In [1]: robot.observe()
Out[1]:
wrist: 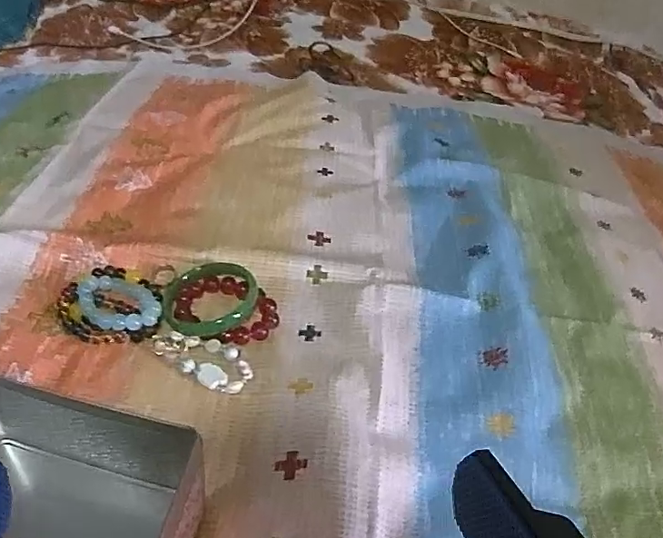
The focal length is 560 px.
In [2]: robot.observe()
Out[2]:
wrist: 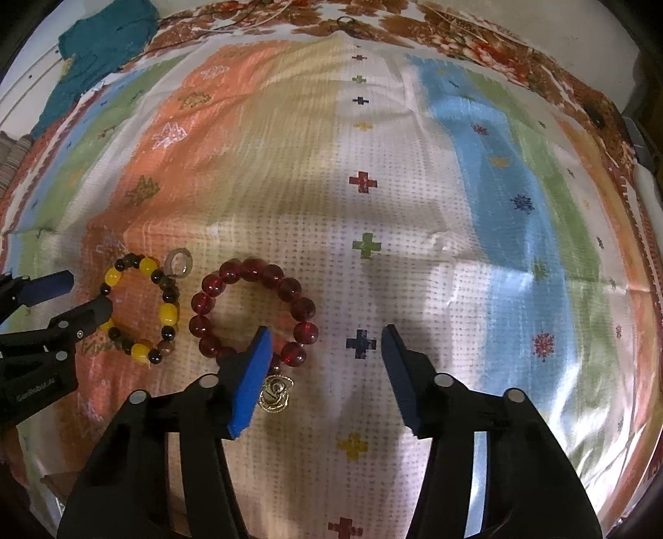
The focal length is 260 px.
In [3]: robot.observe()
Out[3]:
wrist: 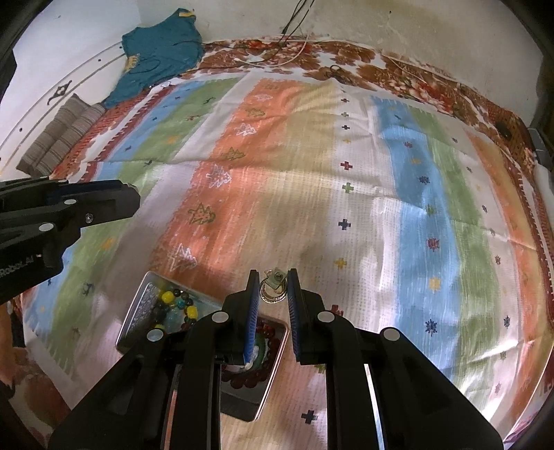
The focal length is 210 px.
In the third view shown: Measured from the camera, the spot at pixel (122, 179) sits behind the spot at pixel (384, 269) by 3.5 inches.
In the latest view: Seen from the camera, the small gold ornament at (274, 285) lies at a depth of 4.8 inches.
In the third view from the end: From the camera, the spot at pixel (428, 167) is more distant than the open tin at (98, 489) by 13.2 inches.
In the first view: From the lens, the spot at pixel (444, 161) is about 24.8 inches away.
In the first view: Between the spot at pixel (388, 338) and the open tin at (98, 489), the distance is 8.8 inches.
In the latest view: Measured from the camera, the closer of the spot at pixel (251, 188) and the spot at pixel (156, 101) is the spot at pixel (251, 188).
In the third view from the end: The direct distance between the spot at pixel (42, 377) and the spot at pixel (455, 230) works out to 14.9 inches.
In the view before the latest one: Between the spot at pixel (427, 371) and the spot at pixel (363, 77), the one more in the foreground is the spot at pixel (427, 371).
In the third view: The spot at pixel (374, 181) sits 11.7 inches from the camera.
